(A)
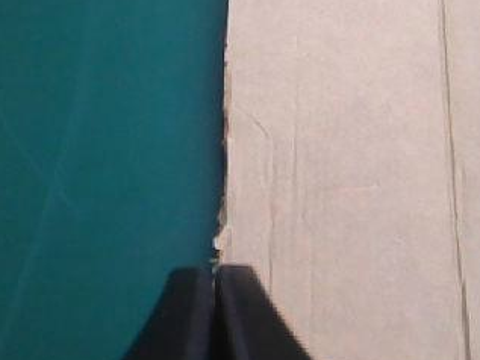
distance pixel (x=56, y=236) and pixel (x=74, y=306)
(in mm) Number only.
32
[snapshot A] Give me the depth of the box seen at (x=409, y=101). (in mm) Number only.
342
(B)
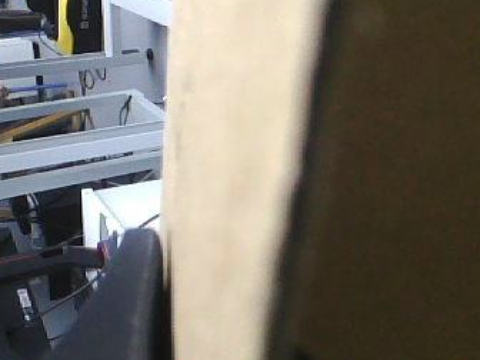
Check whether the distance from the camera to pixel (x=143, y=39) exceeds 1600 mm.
Yep.
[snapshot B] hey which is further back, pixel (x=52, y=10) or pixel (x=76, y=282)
pixel (x=52, y=10)
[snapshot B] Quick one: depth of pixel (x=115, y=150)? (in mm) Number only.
2121
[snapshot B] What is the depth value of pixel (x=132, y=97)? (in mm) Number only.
3182
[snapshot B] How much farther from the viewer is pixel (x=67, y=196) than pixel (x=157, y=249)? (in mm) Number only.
2411
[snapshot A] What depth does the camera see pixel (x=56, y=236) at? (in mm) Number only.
325
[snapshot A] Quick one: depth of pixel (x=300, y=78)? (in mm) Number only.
349
